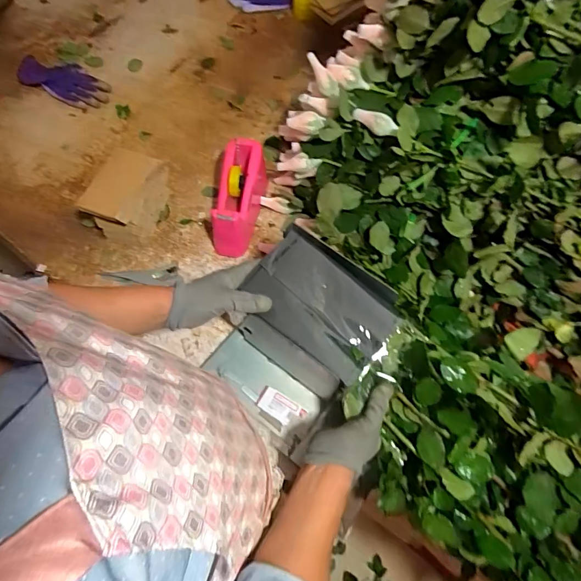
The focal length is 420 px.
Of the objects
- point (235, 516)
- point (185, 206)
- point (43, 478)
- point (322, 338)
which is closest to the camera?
point (43, 478)

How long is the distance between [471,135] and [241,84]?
557 millimetres

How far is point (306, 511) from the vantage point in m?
0.446

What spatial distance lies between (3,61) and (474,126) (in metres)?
1.042

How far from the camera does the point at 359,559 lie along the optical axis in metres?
1.298

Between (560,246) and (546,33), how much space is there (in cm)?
30.7

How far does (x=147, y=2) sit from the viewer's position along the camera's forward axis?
1.068 meters

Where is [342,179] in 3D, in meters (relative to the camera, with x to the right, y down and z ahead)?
(0.095, -0.201, 0.759)

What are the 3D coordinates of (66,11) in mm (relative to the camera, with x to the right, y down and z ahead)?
(-568, -709, 1064)

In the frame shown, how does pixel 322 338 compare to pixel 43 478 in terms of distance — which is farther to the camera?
pixel 322 338

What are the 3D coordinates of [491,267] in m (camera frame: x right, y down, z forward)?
(0.349, -0.040, 0.726)

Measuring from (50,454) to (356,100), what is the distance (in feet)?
2.307

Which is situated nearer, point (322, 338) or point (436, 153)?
point (322, 338)

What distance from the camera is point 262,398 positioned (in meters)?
0.669

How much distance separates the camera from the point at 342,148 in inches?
28.03

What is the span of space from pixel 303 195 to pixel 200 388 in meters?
0.526

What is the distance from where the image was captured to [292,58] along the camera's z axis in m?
0.991

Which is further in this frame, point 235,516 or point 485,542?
point 485,542

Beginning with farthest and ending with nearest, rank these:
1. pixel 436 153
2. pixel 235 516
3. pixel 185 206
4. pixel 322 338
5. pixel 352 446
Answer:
1. pixel 185 206
2. pixel 436 153
3. pixel 322 338
4. pixel 352 446
5. pixel 235 516

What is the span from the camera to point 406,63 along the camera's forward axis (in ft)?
2.230

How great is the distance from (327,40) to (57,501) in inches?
40.49

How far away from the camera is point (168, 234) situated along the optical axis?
80.9cm

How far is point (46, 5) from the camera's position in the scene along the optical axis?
106.2cm
